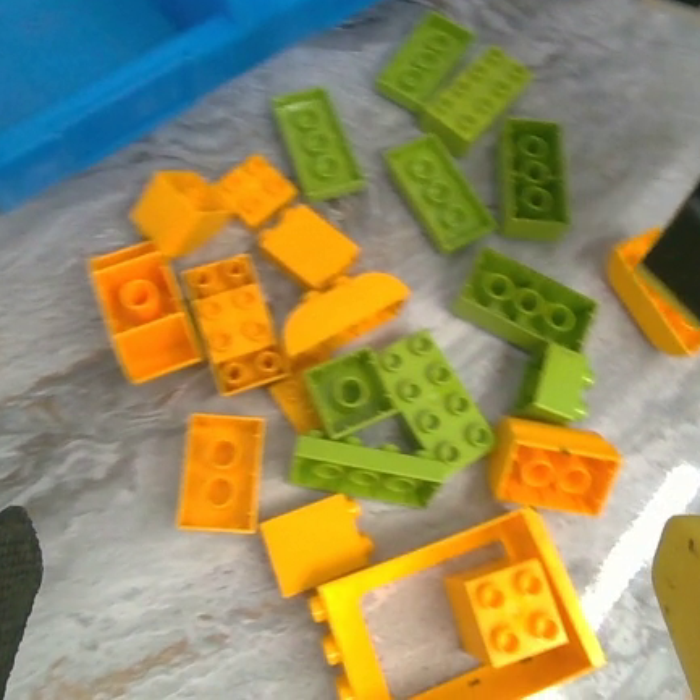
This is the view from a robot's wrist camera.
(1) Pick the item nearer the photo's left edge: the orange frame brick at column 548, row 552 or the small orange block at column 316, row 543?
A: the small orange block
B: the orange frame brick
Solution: A
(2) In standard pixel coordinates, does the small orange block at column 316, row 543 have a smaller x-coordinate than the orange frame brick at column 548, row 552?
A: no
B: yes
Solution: B
